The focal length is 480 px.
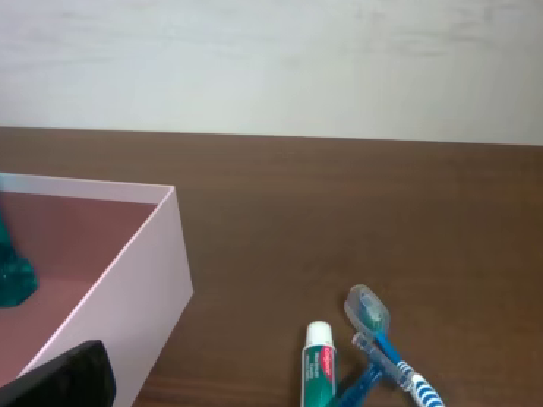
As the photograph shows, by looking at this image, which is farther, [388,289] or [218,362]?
[388,289]

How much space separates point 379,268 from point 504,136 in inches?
12.89

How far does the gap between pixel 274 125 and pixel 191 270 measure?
0.949 ft

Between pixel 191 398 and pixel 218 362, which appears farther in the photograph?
pixel 218 362

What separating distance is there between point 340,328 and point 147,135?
42.4 cm

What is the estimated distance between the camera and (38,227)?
369mm

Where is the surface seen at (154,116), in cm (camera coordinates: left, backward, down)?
(15.2, -65.4, -11.6)

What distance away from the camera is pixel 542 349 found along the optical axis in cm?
29.8

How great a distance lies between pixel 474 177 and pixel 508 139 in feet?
0.401

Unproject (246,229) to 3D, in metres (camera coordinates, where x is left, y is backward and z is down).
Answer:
(0.021, -0.445, 0.023)

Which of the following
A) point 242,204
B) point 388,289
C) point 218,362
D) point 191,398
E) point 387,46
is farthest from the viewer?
point 387,46

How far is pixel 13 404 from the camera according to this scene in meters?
0.074

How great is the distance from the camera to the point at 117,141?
0.636m

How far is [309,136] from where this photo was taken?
0.632 meters

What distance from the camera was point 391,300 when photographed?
350 mm

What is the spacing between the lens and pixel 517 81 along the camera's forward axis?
1.789ft

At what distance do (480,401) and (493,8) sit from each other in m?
0.437

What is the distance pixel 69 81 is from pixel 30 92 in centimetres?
6.0

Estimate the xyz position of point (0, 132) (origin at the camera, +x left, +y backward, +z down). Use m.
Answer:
(0.354, -0.679, -0.095)

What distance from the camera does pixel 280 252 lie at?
413 millimetres

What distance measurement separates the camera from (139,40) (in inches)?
23.67

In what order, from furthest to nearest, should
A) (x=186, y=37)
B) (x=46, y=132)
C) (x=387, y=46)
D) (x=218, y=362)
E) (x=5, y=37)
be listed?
(x=46, y=132) > (x=5, y=37) > (x=186, y=37) > (x=387, y=46) > (x=218, y=362)
